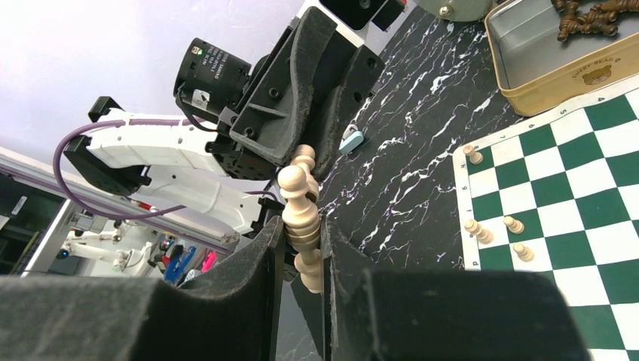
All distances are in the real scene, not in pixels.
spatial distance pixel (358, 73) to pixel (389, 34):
68.7 centimetres.
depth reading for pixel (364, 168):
65.5 centimetres.
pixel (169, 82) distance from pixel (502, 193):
69.3 centimetres.
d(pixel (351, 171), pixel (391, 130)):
11.6 centimetres.
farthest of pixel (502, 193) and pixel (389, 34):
Pixel (389, 34).
